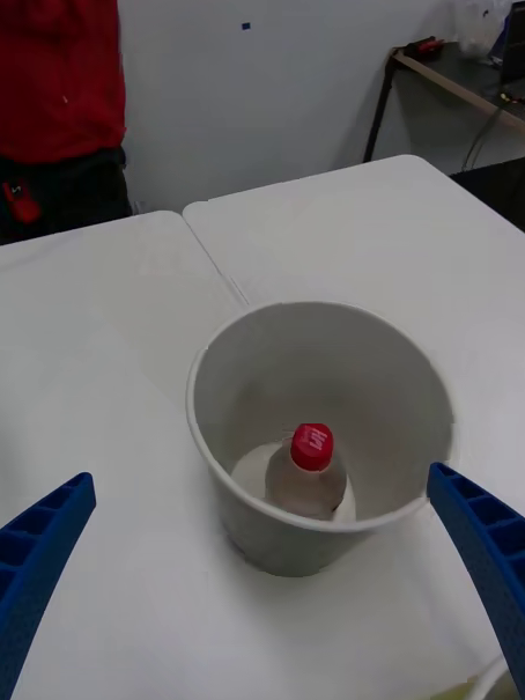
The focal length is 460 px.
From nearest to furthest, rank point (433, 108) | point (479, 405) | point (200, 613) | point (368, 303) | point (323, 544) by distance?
point (323, 544) → point (200, 613) → point (479, 405) → point (368, 303) → point (433, 108)

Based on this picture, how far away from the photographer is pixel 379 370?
0.429 metres

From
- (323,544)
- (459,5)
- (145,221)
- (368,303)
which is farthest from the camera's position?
(459,5)

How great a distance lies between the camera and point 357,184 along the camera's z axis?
97.8cm

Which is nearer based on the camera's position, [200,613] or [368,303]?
[200,613]

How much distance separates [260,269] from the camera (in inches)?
30.49

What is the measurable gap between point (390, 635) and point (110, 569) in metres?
0.287

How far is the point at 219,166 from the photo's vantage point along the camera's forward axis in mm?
1847

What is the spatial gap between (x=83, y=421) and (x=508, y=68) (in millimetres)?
1962

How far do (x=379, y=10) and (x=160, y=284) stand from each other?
1.639 meters

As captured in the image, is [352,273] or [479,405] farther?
[352,273]

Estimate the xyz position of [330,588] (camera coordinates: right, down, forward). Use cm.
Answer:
(7.0, 24.7, 46.7)

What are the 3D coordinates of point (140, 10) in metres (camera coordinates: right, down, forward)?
(-0.366, -1.019, 1.352)

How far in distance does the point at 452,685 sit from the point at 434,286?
56.6cm

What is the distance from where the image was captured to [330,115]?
1.922 meters

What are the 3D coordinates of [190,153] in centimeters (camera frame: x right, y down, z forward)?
(-27.9, -76.0, 175.1)

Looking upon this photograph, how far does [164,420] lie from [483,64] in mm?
2078

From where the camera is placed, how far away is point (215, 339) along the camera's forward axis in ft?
1.236

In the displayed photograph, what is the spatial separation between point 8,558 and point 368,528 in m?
0.226

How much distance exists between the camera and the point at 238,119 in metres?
1.748

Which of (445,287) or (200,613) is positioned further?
(445,287)

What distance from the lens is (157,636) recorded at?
424mm

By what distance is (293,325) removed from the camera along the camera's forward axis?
16.82 inches
